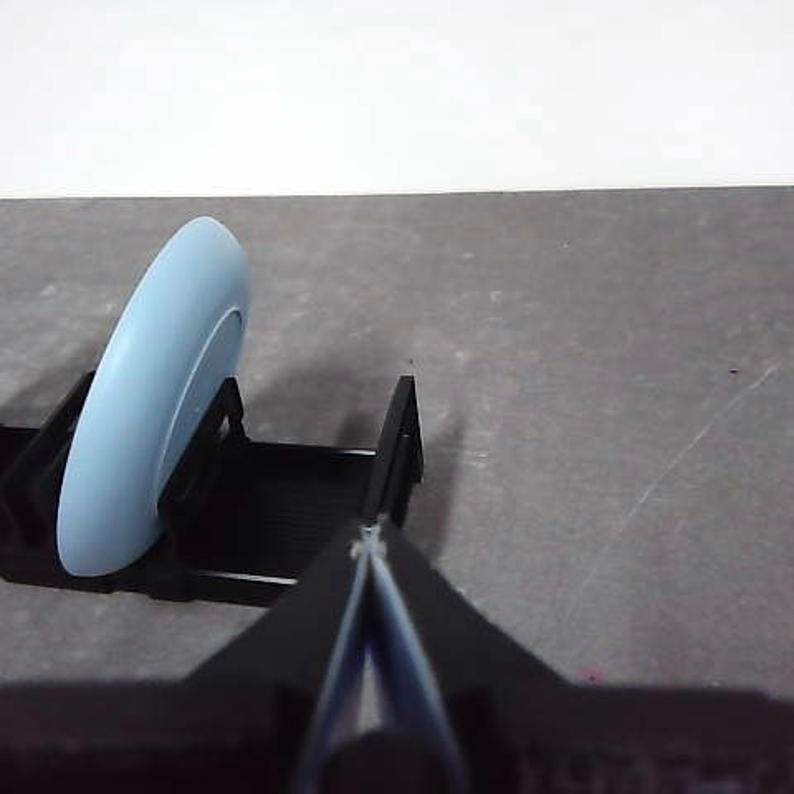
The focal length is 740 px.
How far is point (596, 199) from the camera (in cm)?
73.8
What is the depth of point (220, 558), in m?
0.437
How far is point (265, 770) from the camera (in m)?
0.054
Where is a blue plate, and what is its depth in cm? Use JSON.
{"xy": [176, 343], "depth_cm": 32.5}
